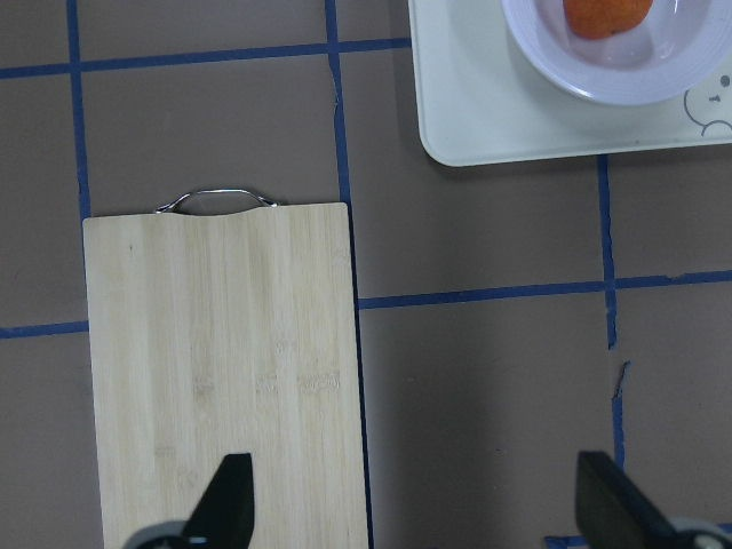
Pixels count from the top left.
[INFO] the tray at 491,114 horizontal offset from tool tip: right: 9.8 cm
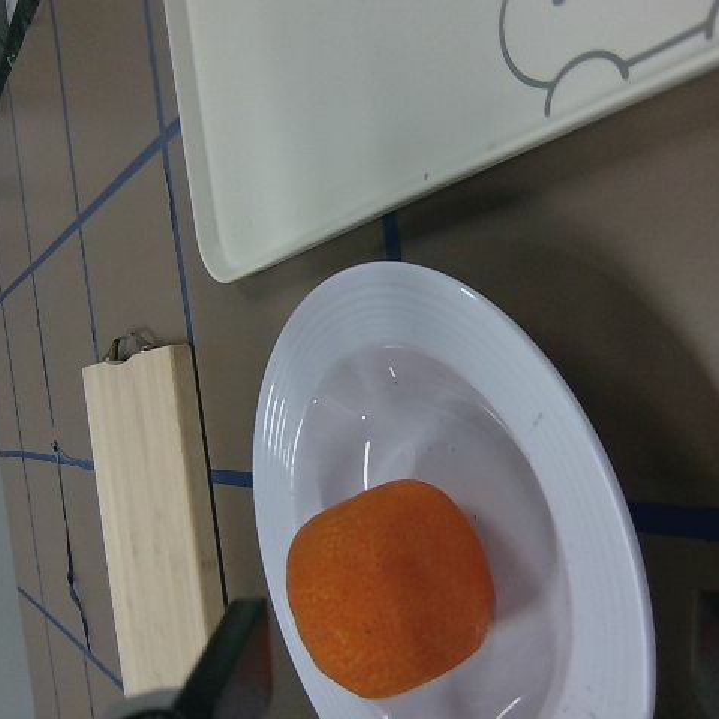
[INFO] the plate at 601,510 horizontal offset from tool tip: right: 3.5 cm
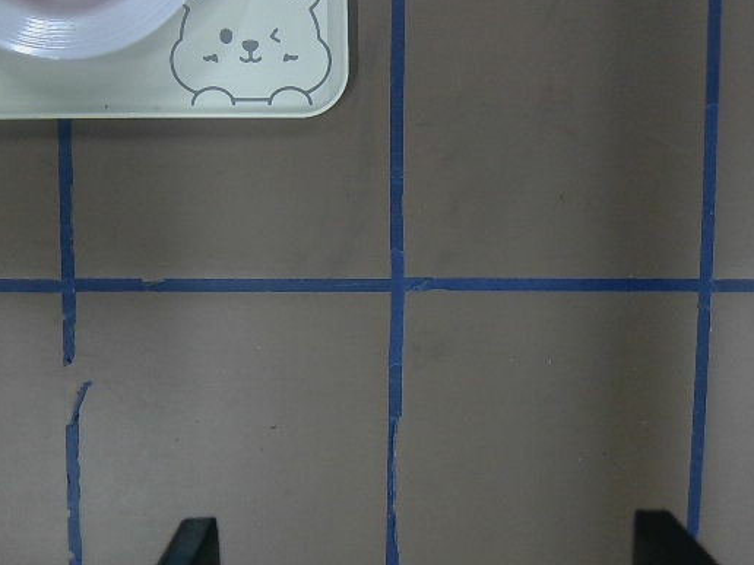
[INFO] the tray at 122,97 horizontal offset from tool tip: left: 19.5 cm
